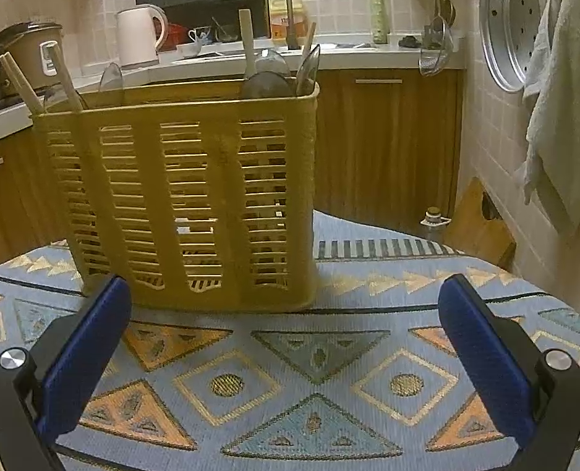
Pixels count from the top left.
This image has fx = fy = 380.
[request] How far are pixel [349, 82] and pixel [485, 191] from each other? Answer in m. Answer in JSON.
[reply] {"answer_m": 0.515}
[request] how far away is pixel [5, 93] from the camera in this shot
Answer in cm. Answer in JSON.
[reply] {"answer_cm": 98.0}
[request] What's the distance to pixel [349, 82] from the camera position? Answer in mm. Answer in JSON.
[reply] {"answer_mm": 1066}
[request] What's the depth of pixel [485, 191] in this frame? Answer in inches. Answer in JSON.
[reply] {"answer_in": 34.8}
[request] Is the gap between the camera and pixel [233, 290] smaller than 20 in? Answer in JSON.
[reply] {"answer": true}
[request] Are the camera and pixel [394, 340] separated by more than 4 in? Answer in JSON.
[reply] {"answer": true}
